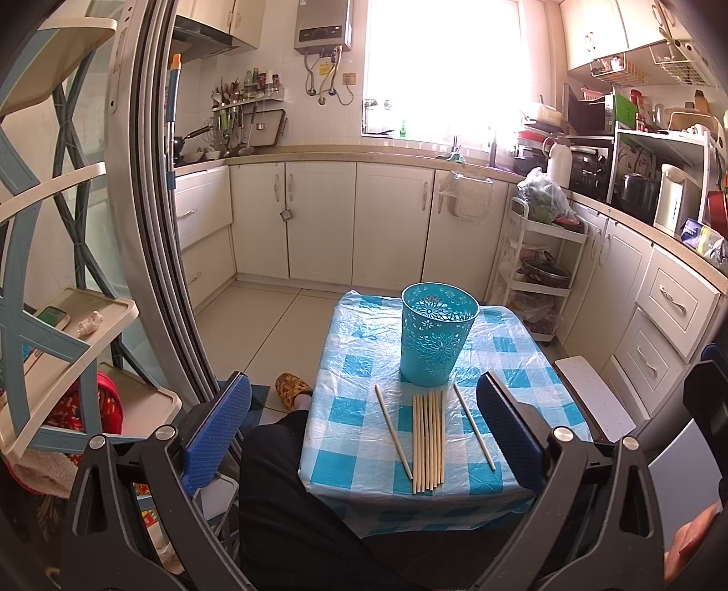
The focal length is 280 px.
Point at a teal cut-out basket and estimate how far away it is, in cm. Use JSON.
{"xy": [428, 325], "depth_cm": 41.7}
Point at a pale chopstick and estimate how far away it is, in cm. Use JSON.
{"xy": [478, 436], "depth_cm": 38.4}
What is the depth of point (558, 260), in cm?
117.3
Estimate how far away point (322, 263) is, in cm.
150.7
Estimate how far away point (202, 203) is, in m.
1.137
